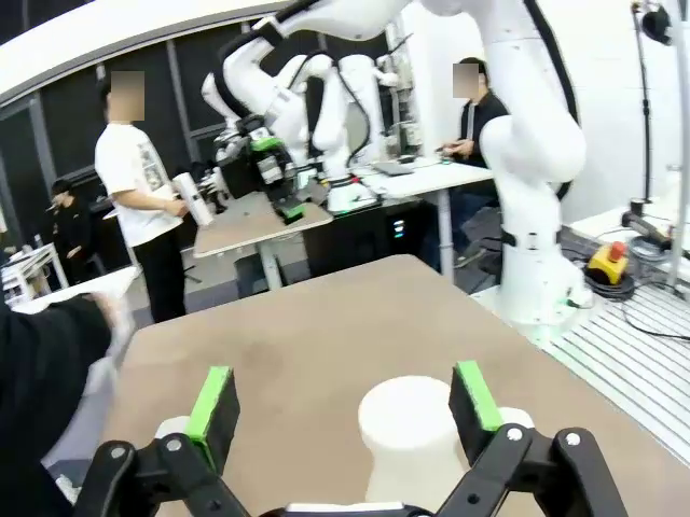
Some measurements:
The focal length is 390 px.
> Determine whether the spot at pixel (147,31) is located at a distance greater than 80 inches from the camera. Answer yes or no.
yes
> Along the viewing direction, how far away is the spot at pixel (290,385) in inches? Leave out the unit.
19.1
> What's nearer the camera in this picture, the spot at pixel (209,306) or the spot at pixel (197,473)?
spot at pixel (197,473)
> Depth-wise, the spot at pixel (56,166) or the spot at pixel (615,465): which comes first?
spot at pixel (615,465)
